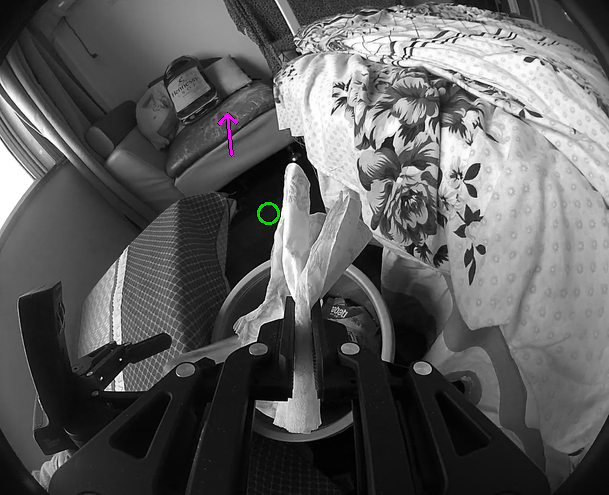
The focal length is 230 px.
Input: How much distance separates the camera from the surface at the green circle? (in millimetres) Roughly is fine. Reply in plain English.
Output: By my estimate, the surface at the green circle is 1143 millimeters from the camera.
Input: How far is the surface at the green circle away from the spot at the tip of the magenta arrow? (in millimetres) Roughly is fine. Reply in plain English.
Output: The straight-line distance between the surface at the green circle and the spot at the tip of the magenta arrow is 545 millimeters.
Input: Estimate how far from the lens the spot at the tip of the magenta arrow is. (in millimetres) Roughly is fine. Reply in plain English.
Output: The depth of the spot at the tip of the magenta arrow is 965 millimeters.
